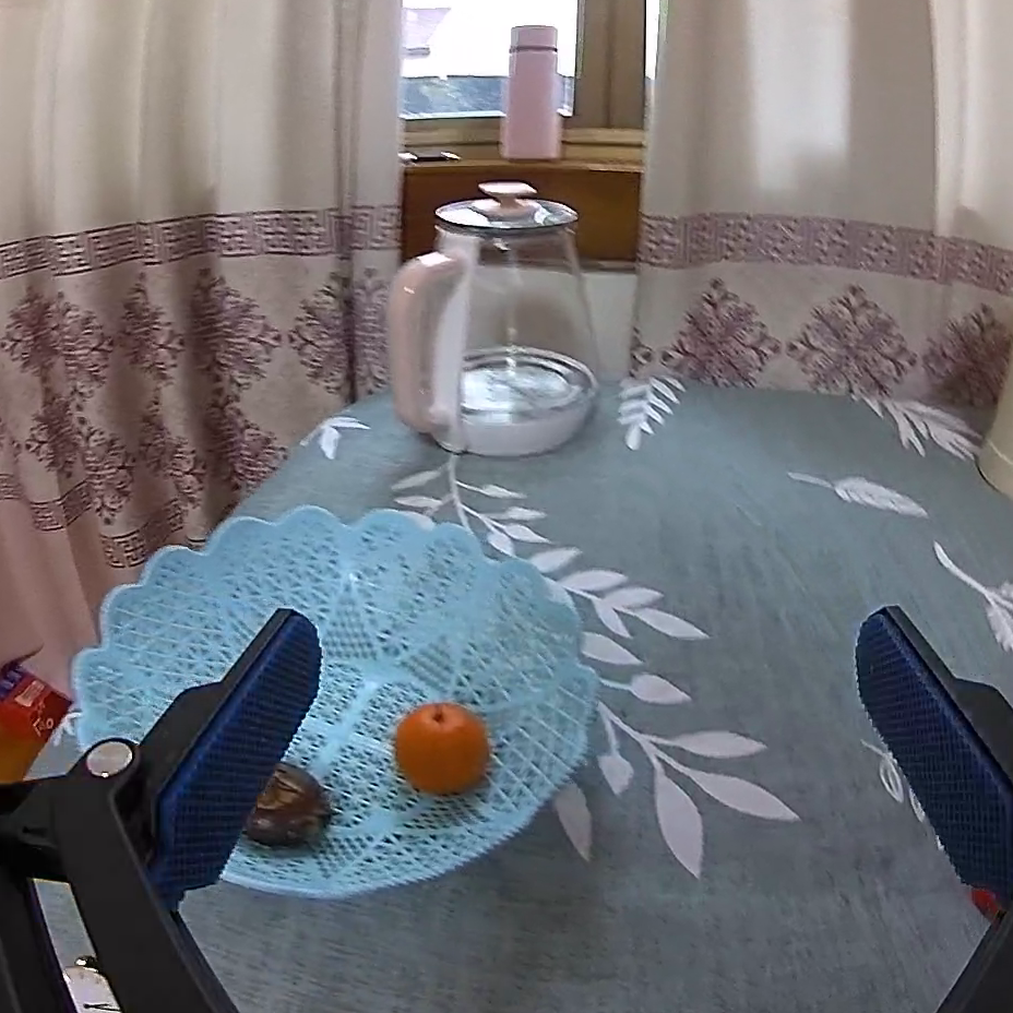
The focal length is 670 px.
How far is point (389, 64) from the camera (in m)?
0.629
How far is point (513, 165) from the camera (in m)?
0.694
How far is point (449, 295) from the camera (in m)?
0.483
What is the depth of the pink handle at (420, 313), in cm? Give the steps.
True size ≈ 12.5 cm
Edges: (403, 422), (430, 254)
Apparent size = √((430 − 403)² + (422 − 254)²) = 170 px
Depth = focal length × true size / apparent size = 670 × 12.5 / 170 = 49.3 cm
